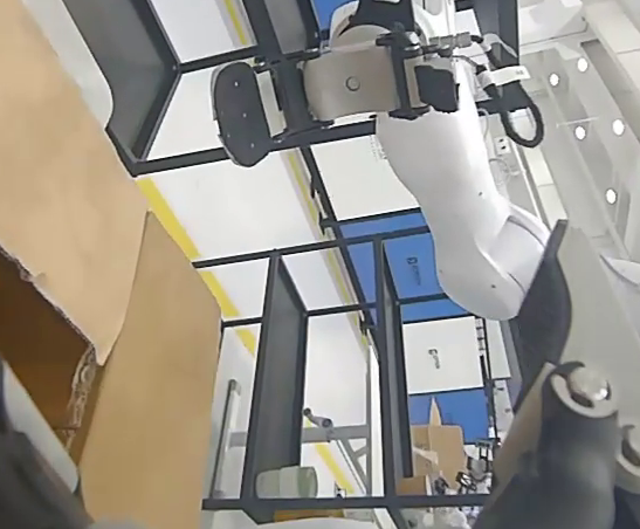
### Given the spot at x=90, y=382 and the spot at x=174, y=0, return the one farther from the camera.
The spot at x=174, y=0

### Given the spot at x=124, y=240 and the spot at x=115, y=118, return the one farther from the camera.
The spot at x=115, y=118

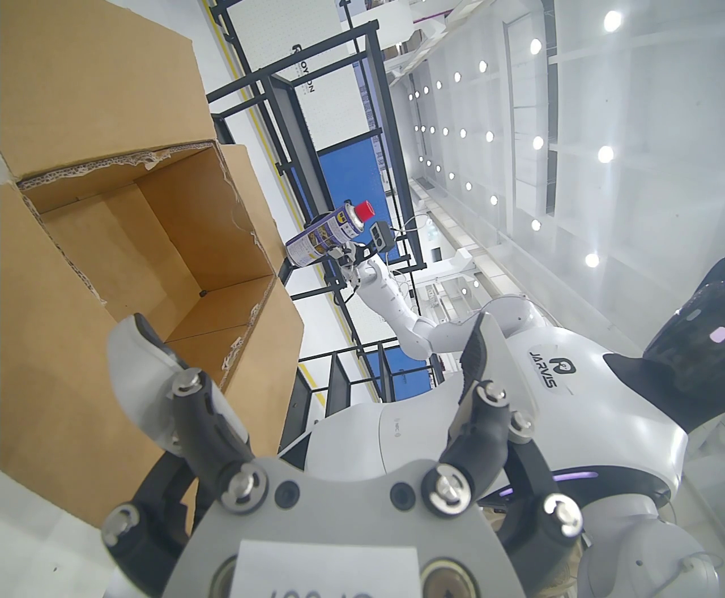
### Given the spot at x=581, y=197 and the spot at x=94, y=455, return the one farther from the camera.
The spot at x=581, y=197

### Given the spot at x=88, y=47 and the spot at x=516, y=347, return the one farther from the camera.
The spot at x=516, y=347

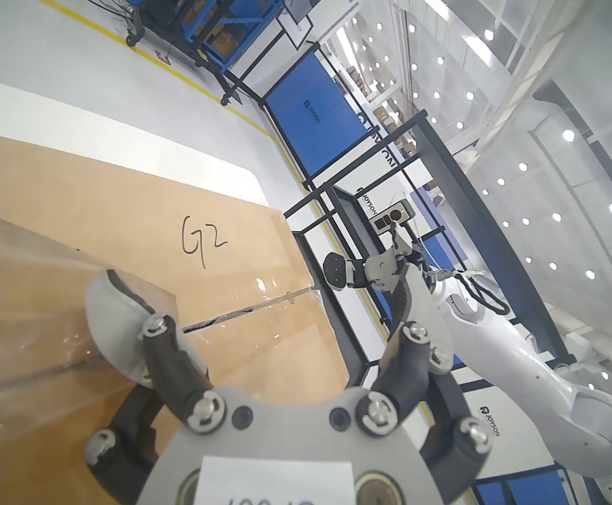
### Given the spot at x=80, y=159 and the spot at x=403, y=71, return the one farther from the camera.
The spot at x=403, y=71

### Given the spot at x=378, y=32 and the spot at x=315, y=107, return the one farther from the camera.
The spot at x=378, y=32

